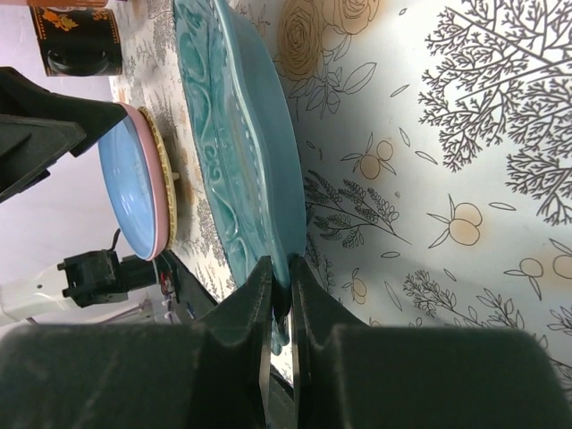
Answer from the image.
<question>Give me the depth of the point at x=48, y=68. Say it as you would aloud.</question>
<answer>Fifty-three centimetres</answer>
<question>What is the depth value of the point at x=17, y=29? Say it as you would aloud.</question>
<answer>Sixty-eight centimetres</answer>
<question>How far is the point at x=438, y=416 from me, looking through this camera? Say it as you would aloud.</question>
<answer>Three centimetres</answer>
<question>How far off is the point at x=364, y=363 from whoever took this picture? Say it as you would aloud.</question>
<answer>Three centimetres</answer>
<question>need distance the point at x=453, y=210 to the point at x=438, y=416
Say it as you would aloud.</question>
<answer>Ten centimetres</answer>
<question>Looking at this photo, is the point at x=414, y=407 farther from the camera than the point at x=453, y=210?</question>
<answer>No</answer>
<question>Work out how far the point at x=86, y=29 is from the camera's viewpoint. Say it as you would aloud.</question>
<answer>Fifty-three centimetres</answer>
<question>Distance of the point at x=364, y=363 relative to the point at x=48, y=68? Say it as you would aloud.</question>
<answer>Sixty-seven centimetres</answer>
